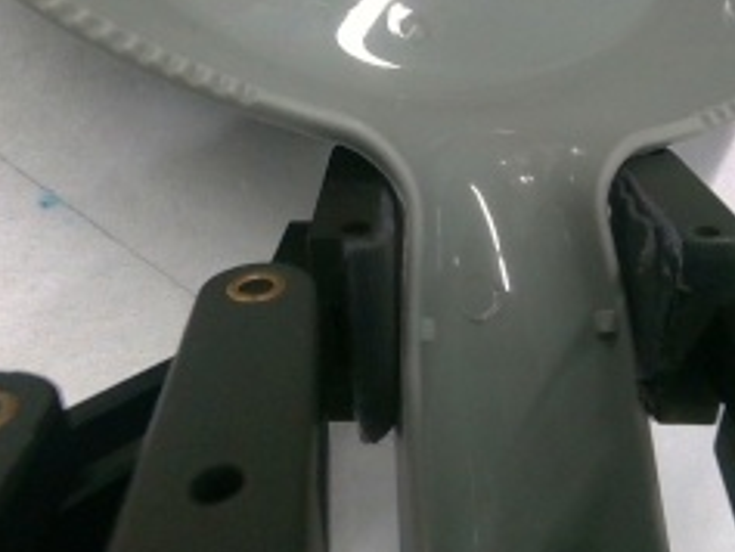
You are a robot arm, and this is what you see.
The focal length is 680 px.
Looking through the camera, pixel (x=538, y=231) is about 90mm away.
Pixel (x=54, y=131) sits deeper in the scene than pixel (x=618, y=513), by 34mm.
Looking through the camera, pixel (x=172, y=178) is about 113mm away.
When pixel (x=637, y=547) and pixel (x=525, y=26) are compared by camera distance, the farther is pixel (x=525, y=26).
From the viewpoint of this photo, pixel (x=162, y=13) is 102mm away.
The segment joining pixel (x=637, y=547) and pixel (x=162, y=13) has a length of 96mm.
